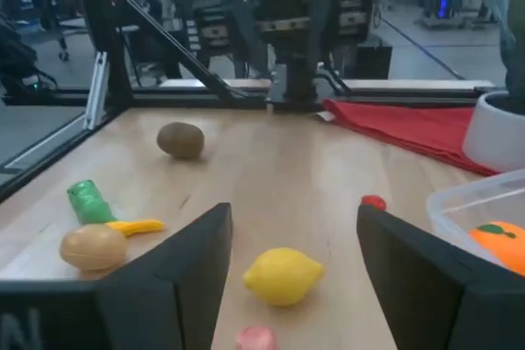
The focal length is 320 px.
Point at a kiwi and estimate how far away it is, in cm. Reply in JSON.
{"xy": [180, 140], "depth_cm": 43.3}
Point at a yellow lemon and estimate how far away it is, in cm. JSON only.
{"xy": [284, 273], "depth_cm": 23.3}
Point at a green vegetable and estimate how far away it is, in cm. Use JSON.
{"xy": [91, 208], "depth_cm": 33.0}
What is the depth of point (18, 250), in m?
0.315
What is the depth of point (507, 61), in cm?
36.0
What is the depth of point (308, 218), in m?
0.338
